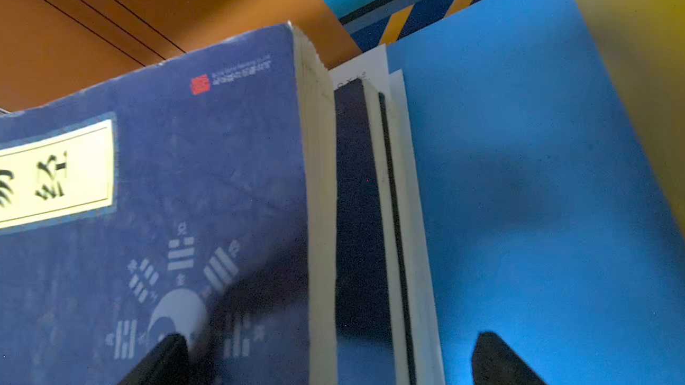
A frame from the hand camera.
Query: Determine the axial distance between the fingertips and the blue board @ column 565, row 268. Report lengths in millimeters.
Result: about 44 mm
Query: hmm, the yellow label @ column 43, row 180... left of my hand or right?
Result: left
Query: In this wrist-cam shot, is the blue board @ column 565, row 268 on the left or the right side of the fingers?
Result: right
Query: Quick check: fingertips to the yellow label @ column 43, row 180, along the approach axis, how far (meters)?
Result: about 0.05 m
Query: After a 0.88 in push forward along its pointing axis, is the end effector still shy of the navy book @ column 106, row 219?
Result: yes
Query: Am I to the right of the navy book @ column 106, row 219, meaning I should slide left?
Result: yes
